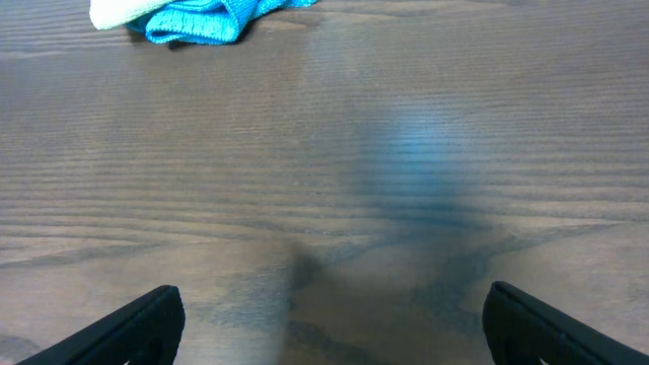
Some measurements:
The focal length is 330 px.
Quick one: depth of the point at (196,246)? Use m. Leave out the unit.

0.192

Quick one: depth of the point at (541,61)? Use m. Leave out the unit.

0.224

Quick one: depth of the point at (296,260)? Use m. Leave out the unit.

0.181

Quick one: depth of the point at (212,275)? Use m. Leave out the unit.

0.183

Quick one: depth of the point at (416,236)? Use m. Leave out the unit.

0.179

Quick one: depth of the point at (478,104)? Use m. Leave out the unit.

0.214

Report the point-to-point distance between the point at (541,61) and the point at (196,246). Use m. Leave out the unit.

0.256

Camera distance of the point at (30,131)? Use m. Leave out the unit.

0.252

